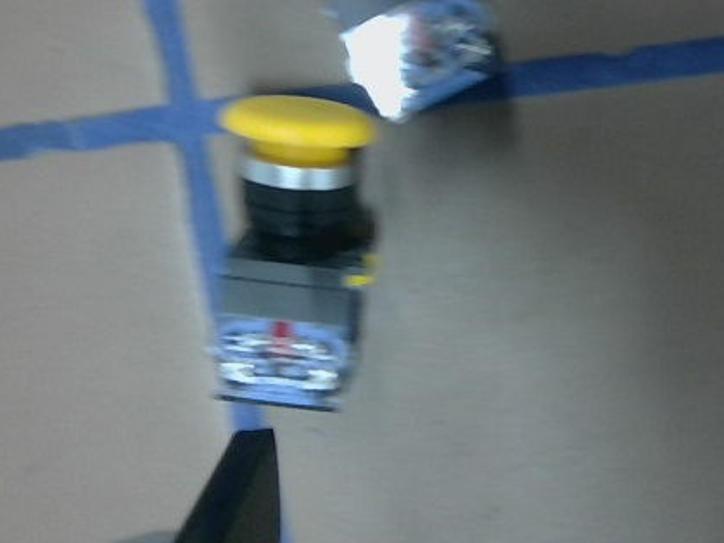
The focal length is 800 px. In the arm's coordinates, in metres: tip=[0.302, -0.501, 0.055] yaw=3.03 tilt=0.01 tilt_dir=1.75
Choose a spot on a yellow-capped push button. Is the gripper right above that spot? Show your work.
Yellow-capped push button: pixel (289, 130)
Going straight down, the gripper lands at: (498, 326)
Error right in the picture ≈ -0.054 m
Error up in the picture ≈ 0.058 m
Picture right, in the arm's axes = (cos(yaw), sin(yaw)) = (cos(3.03), sin(3.03)) = (-0.994, 0.111)
Picture up, in the arm's axes = (-sin(yaw), cos(yaw)) = (-0.111, -0.994)
Move = error right · picture right + error up · picture up = -0.054 · (-0.994, 0.111) + 0.058 · (-0.111, -0.994) = (0.047, -0.064) m
Goal = tip + move = (0.302, -0.501) + (0.047, -0.064) = (0.349, -0.565) m
Distance to move = √(0.047² + (-0.064)²) = 0.079 m
Lined up (within 0.02 m)? 0.079 ≥ 0.02, so no
